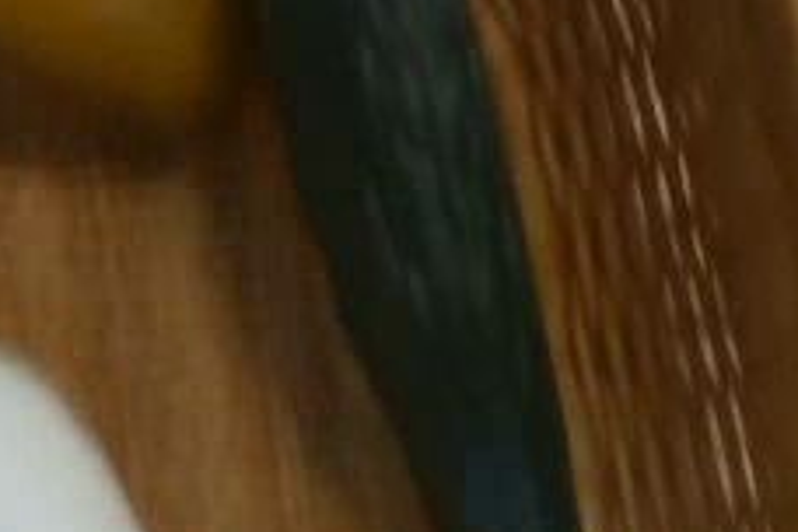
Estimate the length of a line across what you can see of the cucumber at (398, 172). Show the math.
True size ≈ 3.4 cm
Opposite edges: (297, 189), (501, 156)
Size in the image = sqrt((501 - 297)^2 + (189 - 156)^2) = 207 px
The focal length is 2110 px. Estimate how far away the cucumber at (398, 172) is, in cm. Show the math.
Depth = focal length * true size / size in the image = 2110 * 3.4 / 207 = 34.7 cm
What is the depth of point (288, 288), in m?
0.391
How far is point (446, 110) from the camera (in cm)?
33.9
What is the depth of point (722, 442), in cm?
35.4
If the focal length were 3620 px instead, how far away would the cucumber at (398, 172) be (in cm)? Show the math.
Depth = focal length * true size / size in the image = 3620 * 3.4 / 207 = 59.5 cm
